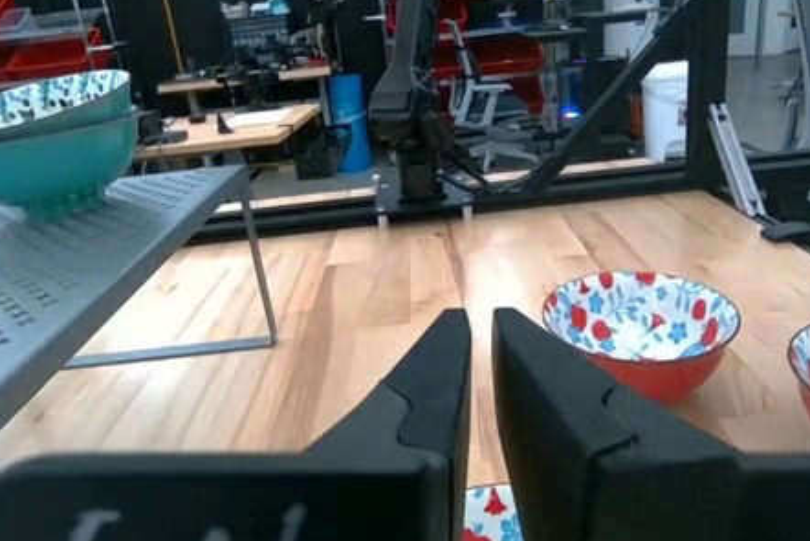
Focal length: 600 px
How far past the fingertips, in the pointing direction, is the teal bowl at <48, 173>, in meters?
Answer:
roughly 0.235 meters
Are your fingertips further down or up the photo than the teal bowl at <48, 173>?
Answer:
down
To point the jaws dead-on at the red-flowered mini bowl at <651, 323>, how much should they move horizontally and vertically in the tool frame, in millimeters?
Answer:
right by 148 millimeters, down by 148 millimeters
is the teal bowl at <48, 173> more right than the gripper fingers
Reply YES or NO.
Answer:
NO
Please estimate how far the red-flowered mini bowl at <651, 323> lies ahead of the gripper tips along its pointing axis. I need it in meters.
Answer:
roughly 0.282 meters
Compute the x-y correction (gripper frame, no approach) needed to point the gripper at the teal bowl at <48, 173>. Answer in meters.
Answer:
left by 0.231 meters, down by 0.026 meters
